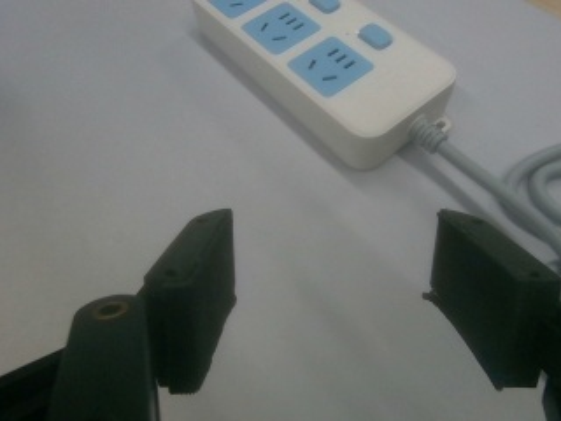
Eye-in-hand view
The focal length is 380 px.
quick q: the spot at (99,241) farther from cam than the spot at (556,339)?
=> Yes
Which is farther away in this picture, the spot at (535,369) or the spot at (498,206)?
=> spot at (498,206)
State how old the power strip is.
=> I can't tell the power strip's age from this photo.
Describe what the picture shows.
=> A white power strip with blue sockets and a grey cable lies on a pale surface, with two dark gripper jaws in the foreground.
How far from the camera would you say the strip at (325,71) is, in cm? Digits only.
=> 19.9
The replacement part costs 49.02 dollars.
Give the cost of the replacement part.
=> 49.02 dollars
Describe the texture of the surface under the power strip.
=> It looks plain and smooth, with no clear pattern.
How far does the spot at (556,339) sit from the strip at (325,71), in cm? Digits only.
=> 16.7
